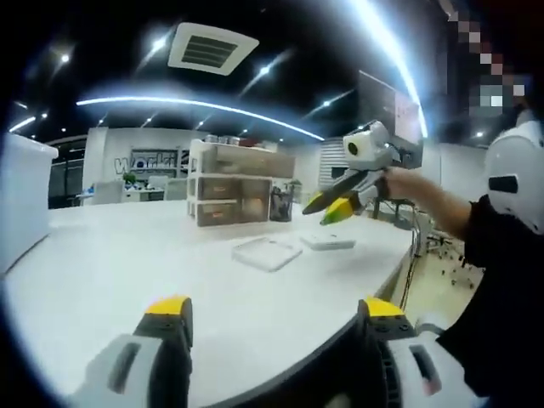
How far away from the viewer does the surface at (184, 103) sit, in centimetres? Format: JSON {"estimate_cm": 303.3}
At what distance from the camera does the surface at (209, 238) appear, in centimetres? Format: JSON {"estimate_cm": 38.6}
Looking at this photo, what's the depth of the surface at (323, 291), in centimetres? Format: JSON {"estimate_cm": 20.8}
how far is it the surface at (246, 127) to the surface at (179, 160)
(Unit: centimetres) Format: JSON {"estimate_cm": 209.9}
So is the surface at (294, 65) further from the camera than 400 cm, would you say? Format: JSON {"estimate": false}
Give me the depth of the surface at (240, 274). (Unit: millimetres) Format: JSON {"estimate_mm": 243}
